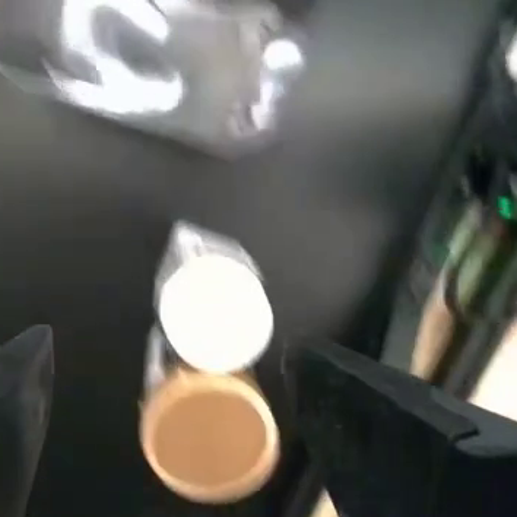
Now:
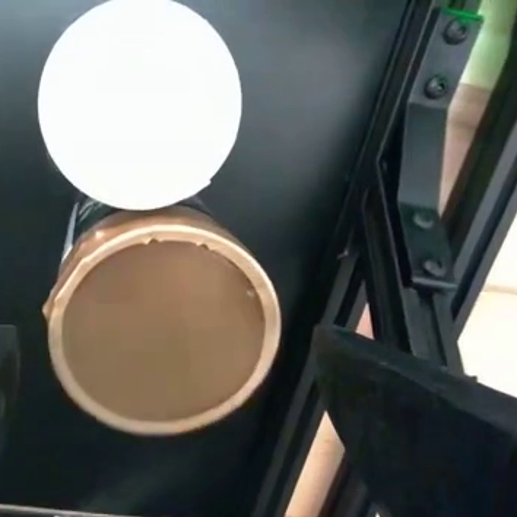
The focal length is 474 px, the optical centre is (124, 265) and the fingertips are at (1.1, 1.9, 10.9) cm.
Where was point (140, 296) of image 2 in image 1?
[203, 421]
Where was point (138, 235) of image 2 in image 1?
[206, 388]
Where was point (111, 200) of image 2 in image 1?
[195, 365]
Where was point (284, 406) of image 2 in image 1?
[292, 496]
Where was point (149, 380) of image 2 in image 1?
[200, 465]
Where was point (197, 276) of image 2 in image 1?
[237, 415]
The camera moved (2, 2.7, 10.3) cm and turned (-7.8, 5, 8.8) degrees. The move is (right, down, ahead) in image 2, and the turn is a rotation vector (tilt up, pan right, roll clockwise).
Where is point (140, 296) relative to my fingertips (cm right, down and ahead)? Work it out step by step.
In image 1: (203, 421)
Lens distortion: small
With the camera's turn undone = (203, 421) rotated by (7.8, -5, -8.8) degrees = (176, 341)
Shift in y = 341 - 296 = 45 px
Pixels from centre = 341 - 265 = 76 px
Depth = (focal length × move down - pixels from centre × move ahead) / shift = (474 × 2.7 - 76 × 10.3) / 45 = (1279.8 - 782.8) / 45 = 497 / 45 = 11.0 cm
Right of the camera = (x - centre x) × depth / focal length = (140 - 124) × 11.0 / 474 = 0.4 cm
Down from the camera = (y - centre y) × depth / focal length = (296 - 265) × 11.0 / 474 = 0.7 cm
From the fingertips = (right, down, depth) - fingertips = (0.4, 0.7, 11.0) - (1.1, 1.9, 10.9) = (-0.7, -1.2, 0.1) cm
Would closing now pinch that exact spot? maybe
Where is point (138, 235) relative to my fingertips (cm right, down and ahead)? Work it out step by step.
In image 1: (206, 388)
Lens distortion: small
With the camera's turn undone = (206, 388) rotated by (7.8, -5, -8.8) degrees = (175, 310)
Shift in y = 310 - 235 = 75 px
Pixels from centre = 310 - 265 = 45 px
Depth = (focal length × move down - pixels from centre × move ahead) / shift = (474 × 2.7 - 45 × 10.3) / 75 = (1279.8 - 463.5) / 75 = 816.3 / 75 = 10.9 cm
Right of the camera = (x - centre x) × depth / focal length = (138 - 124) × 10.9 / 474 = 0.3 cm
Down from the camera = (y - centre y) × depth / focal length = (235 - 265) × 10.9 / 474 = -0.7 cm
From the fingertips = (right, down, depth) - fingertips = (0.3, -0.7, 10.9) - (1.1, 1.9, 10.9) = (-0.8, -2.6, 0.0) cm
Would closing now pinch that exact spot? no
